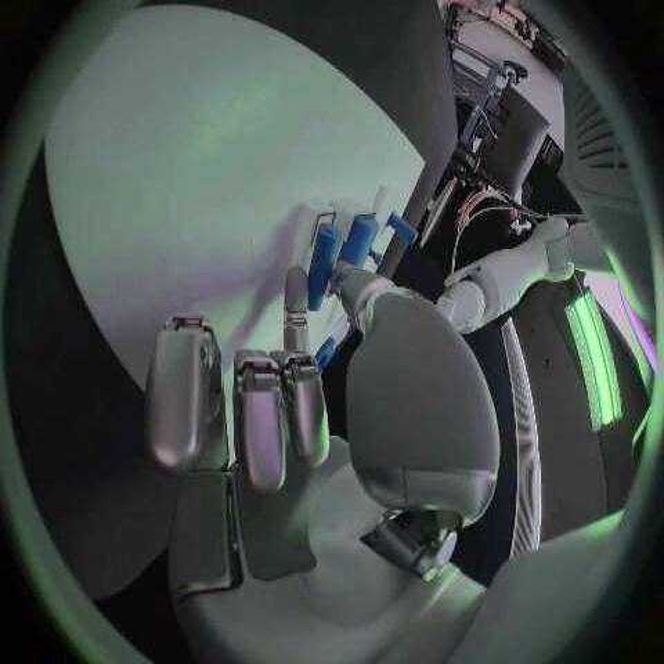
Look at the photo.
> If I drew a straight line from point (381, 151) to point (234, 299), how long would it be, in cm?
15.6
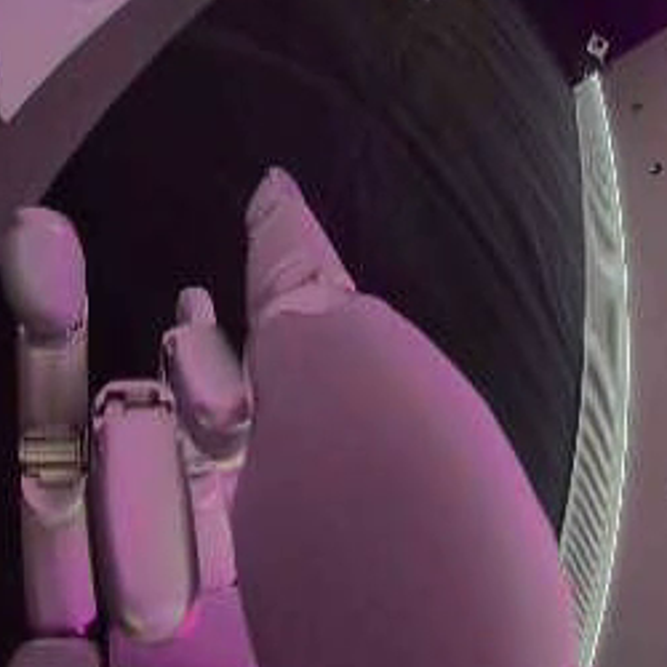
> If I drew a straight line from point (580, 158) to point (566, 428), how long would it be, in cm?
158.0
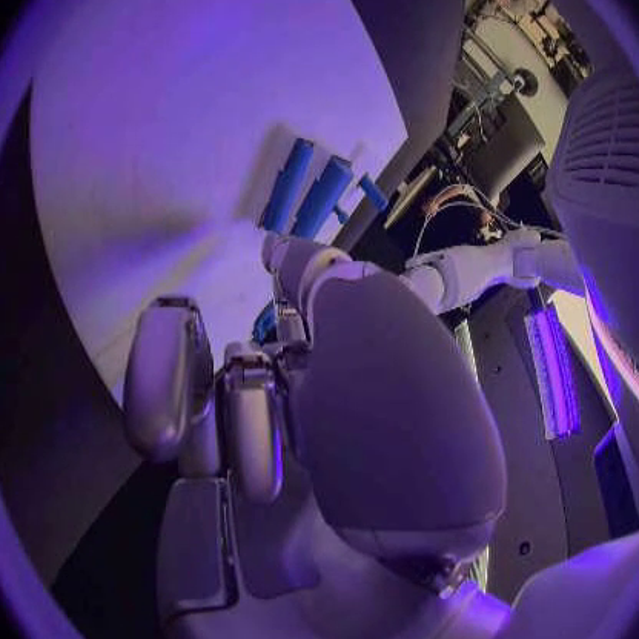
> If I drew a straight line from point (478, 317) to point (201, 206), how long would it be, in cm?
312.2
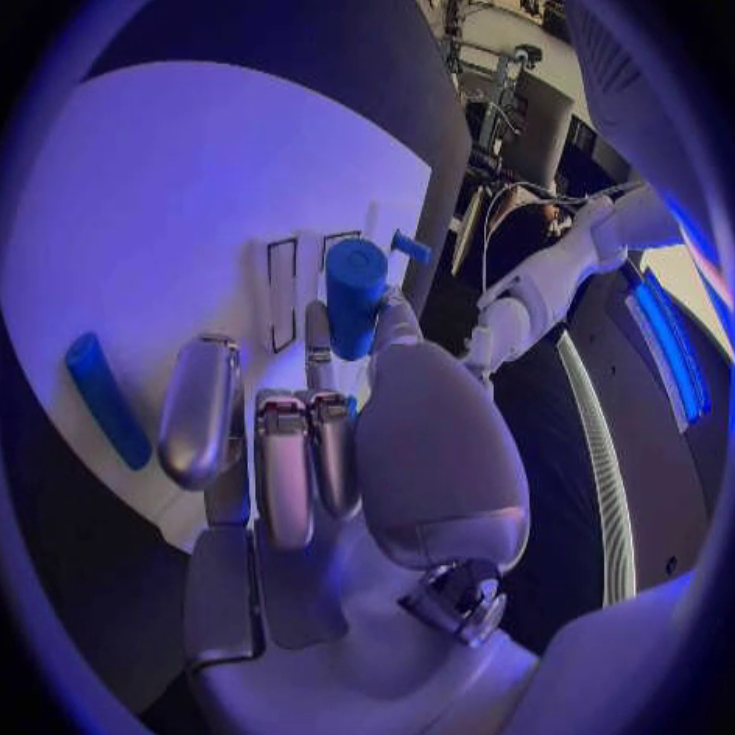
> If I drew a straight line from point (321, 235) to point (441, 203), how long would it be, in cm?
38.2
